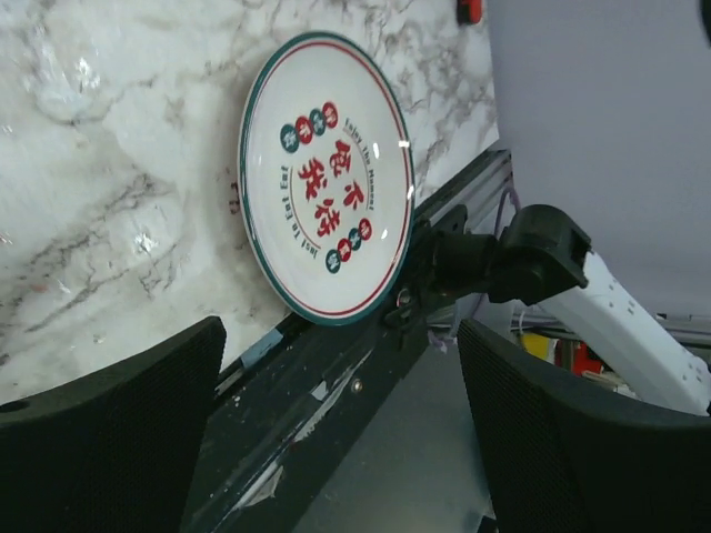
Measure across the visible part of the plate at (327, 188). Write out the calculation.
Real span ≈ 19.4 cm
Edges: (321, 32), (331, 325)
Span in the image = √((331 - 321)² + (325 - 32)²) = 293 px
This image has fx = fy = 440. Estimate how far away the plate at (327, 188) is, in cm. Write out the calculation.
Depth = focal length × real span / span in the image = 440 × 19.4 / 293 = 29.1 cm
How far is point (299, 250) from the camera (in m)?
0.301
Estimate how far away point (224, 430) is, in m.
0.260
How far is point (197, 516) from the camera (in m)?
0.246
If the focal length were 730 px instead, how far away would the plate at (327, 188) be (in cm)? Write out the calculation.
Depth = focal length × real span / span in the image = 730 × 19.4 / 293 = 48.3 cm
